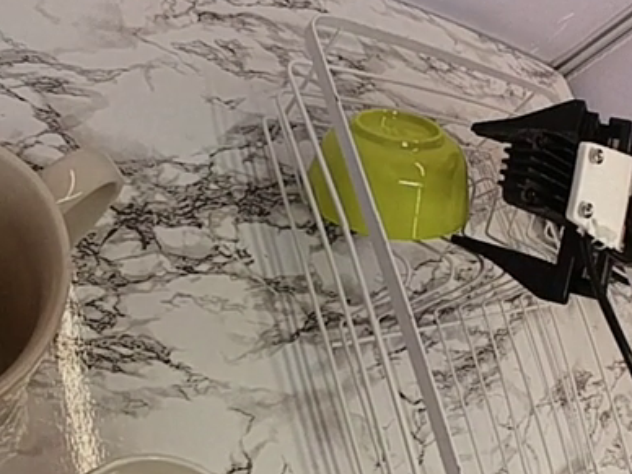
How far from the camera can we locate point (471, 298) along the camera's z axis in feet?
1.538

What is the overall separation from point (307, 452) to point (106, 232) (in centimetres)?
18.2

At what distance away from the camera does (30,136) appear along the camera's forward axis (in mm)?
315

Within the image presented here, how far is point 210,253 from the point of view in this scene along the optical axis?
1.150ft

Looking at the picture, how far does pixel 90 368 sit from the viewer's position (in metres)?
0.276

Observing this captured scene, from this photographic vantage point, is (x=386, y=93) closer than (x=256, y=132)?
No

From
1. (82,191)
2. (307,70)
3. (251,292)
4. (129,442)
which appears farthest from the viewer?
(307,70)

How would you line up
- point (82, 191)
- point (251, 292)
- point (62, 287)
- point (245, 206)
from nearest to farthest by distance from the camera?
point (62, 287), point (82, 191), point (251, 292), point (245, 206)

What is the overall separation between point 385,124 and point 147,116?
0.164 meters

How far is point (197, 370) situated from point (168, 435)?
1.70 inches

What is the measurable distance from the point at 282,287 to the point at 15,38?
26.3cm

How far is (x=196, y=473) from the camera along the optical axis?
186 mm

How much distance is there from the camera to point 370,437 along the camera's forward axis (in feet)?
1.150

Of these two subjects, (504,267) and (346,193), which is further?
(346,193)

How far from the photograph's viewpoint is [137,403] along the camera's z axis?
0.926 ft

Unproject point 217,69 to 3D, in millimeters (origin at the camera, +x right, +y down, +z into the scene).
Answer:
(-79, -135, 425)

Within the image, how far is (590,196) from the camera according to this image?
22.0 centimetres

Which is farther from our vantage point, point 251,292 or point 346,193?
point 251,292

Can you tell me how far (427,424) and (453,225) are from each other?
0.494ft

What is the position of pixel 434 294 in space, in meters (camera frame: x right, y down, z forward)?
(0.097, 0.046, 0.444)

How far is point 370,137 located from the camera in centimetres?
32.7

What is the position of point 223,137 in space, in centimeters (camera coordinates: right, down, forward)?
(-6.8, -7.3, 39.8)

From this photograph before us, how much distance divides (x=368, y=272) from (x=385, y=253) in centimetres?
12.1
